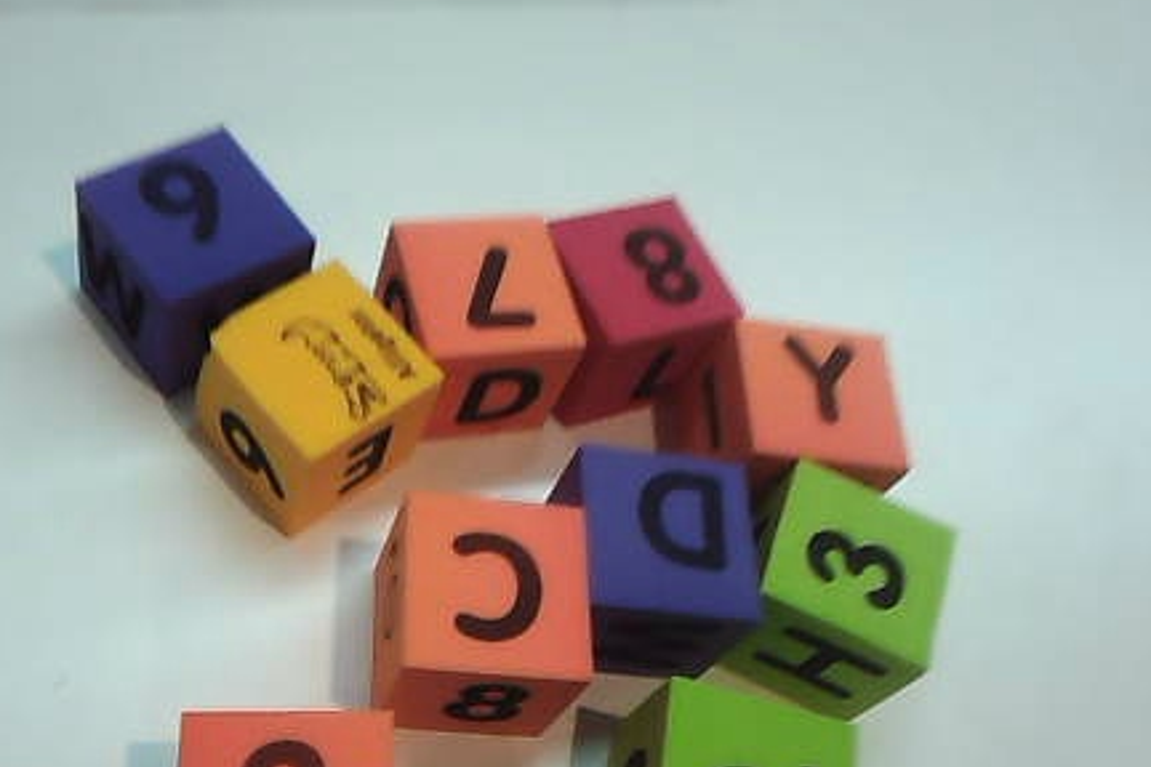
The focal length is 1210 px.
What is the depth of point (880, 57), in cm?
54.4
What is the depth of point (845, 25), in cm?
55.0
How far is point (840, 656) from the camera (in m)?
0.34
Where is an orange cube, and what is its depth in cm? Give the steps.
Location: (784, 395)
Edge pixels: (656, 404), (896, 404)
Apparent span = 896 - 656 = 240 px
True span ≈ 7.8 cm
Depth = focal length · true span / apparent span = 1210 · 7.8 / 240 = 39.3 cm
